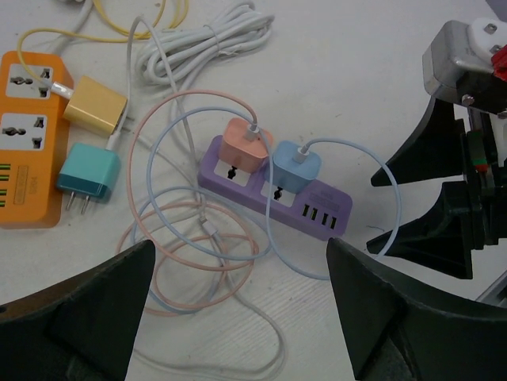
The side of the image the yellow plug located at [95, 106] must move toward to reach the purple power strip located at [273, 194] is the right.
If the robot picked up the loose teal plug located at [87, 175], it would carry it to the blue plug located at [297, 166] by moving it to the right in the frame.
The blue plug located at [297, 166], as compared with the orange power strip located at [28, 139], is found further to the right in the image.
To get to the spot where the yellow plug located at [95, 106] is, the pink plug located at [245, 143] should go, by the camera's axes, 13.9 centimeters to the left, 3.7 centimeters up and 1.8 centimeters forward.
